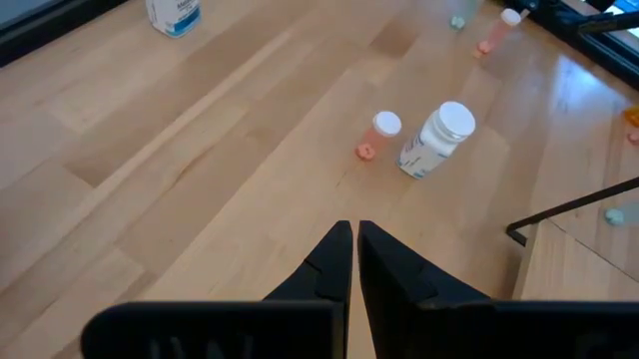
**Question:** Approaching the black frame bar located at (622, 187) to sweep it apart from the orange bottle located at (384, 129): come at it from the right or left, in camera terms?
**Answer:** Left

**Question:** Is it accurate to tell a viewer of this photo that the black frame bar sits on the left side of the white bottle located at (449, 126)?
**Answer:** No

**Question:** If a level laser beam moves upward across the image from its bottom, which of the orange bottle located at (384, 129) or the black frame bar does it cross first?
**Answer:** The black frame bar

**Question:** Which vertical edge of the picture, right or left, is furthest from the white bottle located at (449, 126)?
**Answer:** Left

